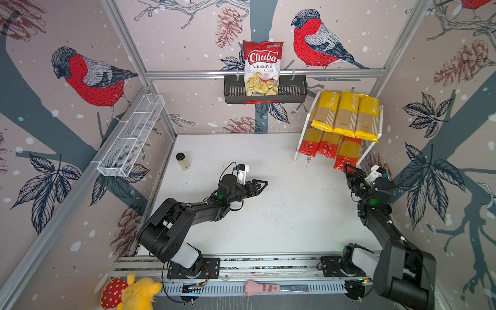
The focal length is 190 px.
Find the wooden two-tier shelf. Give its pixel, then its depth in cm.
(305, 128), 87.6 cm
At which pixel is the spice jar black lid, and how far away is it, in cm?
(182, 161), 99.9 cm
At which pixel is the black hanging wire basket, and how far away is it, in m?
(291, 87), 0.962 m
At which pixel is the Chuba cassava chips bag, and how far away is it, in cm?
(262, 73), 87.9 cm
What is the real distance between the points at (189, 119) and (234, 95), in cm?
41.8
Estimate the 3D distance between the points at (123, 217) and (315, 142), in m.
0.939
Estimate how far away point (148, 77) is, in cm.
94.2
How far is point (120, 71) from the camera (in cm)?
80.6
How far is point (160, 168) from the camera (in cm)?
112.5
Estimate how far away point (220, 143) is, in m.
1.187
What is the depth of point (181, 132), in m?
1.270
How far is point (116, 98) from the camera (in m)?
0.785
